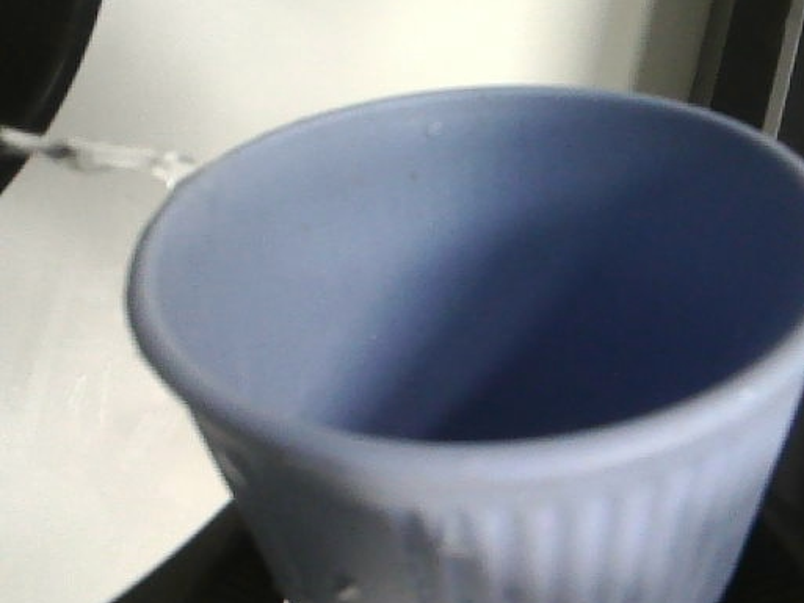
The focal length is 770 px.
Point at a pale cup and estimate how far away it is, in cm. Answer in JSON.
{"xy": [502, 397], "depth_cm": 15.2}
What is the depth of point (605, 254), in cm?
13.0
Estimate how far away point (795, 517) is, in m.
0.10
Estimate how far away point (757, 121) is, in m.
0.28
